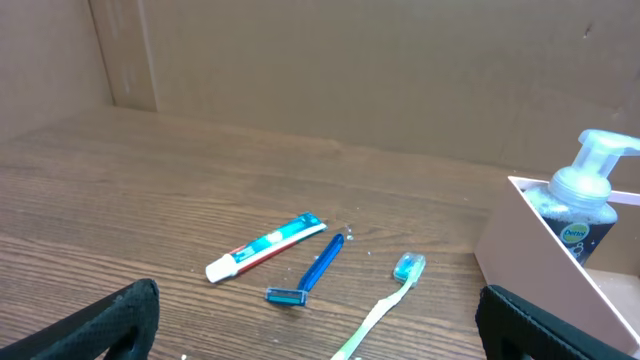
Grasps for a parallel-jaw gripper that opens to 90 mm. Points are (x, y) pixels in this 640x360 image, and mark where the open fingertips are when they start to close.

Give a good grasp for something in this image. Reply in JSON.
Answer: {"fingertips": [[245, 240], [277, 273]]}

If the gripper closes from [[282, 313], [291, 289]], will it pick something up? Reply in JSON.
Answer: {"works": true}

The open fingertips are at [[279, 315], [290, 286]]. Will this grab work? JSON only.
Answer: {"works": true}

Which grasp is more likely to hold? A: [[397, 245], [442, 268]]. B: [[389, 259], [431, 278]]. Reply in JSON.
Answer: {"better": "B", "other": "slips"}

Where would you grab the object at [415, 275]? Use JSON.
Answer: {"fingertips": [[387, 262], [428, 282]]}

